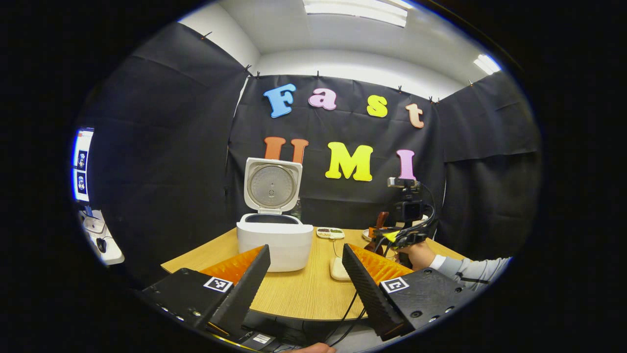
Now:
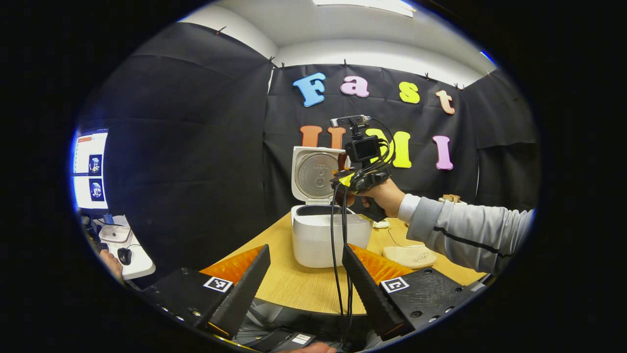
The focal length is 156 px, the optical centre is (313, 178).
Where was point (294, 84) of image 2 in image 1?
[264, 94]
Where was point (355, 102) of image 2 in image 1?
[321, 115]
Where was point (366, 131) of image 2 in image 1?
[328, 144]
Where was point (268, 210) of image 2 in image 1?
[228, 215]
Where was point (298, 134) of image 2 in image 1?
[262, 144]
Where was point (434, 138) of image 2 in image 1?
[398, 152]
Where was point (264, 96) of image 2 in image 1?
[234, 105]
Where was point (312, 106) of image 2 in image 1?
[279, 117]
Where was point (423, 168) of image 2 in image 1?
[384, 182]
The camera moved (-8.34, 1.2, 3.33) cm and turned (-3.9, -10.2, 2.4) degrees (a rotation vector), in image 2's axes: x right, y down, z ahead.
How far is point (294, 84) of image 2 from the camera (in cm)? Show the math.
In image 1: (264, 94)
Lens distortion: too large to triangulate
Depth by eye ≈ 100.3 cm
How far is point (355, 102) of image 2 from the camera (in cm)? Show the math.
In image 1: (321, 115)
Lens distortion: too large to triangulate
Depth by eye ≈ 95.2 cm
